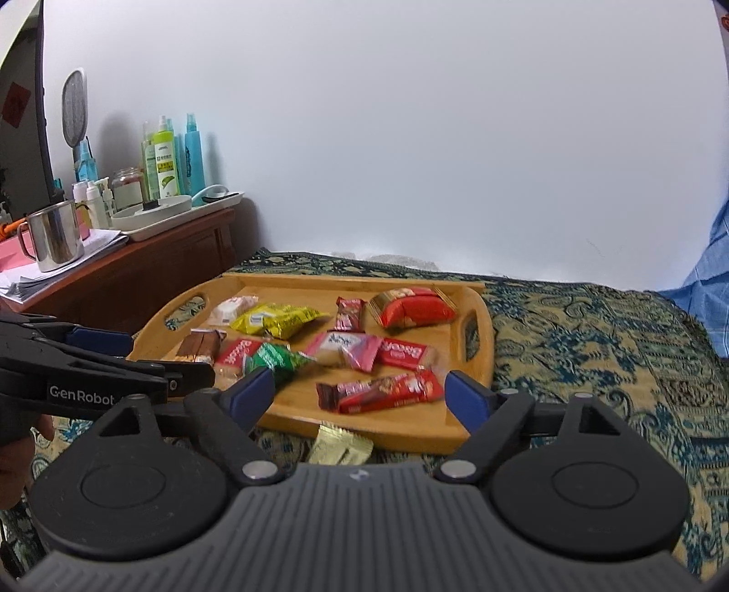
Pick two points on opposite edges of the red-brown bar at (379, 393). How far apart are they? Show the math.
True size ≈ 2.5 cm
Endpoints: (378, 378), (382, 410)
Size in pixels = √((382 − 378)² + (410 − 378)²) = 32 px
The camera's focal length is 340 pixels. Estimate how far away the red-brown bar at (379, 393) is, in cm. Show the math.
Depth = focal length × true size ÷ size in pixels = 340 × 2.5 ÷ 32 = 26.6 cm
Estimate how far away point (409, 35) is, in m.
0.461
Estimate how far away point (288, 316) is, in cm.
34.8
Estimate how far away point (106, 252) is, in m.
0.408
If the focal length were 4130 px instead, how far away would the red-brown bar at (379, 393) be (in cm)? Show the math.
Depth = focal length × true size ÷ size in pixels = 4130 × 2.5 ÷ 32 = 322.7 cm
